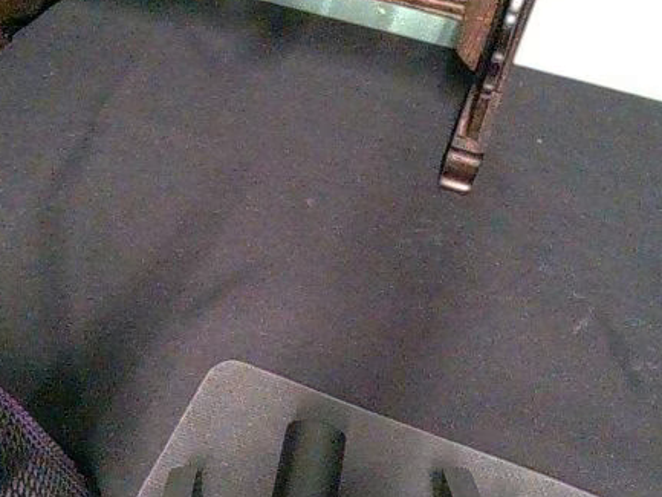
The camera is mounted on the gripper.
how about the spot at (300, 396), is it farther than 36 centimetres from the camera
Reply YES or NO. NO
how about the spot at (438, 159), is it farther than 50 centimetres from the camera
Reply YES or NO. NO
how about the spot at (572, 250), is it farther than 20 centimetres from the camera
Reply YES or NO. YES
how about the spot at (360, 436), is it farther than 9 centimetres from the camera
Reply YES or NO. YES
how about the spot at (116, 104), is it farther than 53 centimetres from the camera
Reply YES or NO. NO
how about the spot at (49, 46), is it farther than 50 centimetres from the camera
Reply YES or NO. NO
